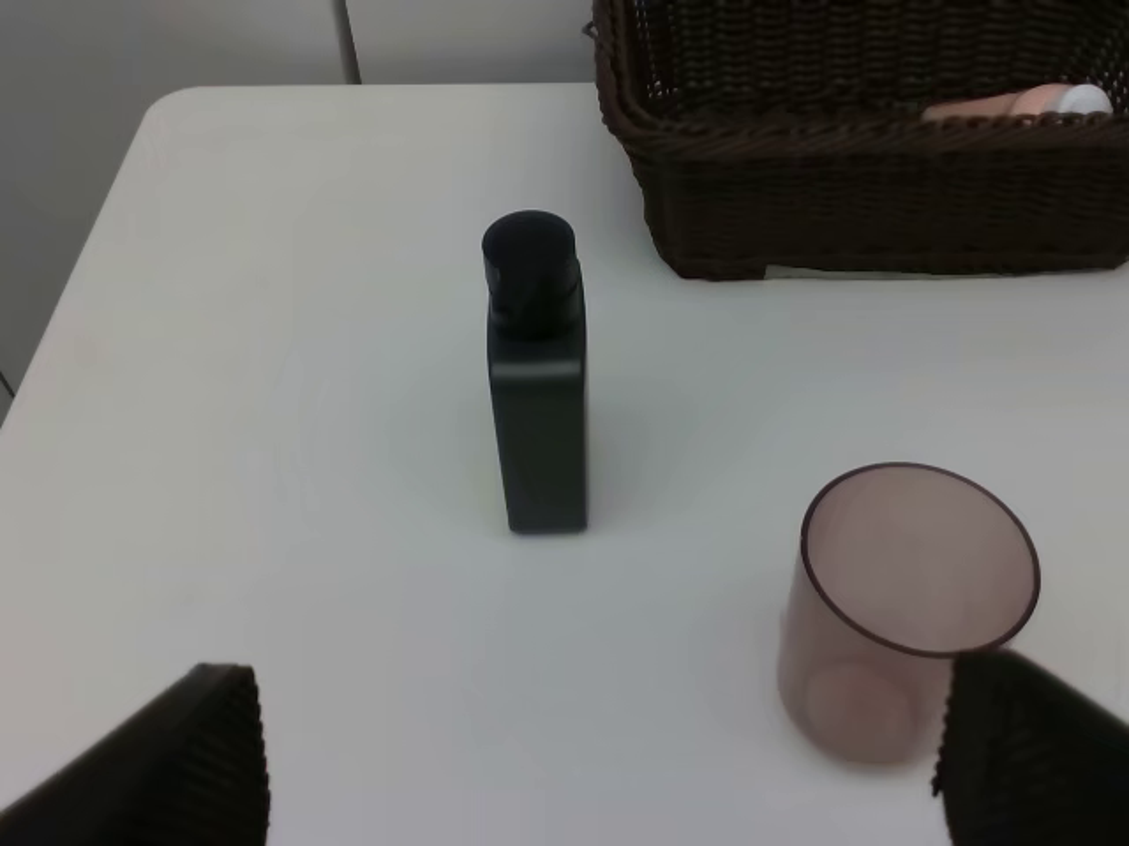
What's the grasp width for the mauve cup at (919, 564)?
Around 6.2 centimeters
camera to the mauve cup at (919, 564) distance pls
Around 35.0 centimeters
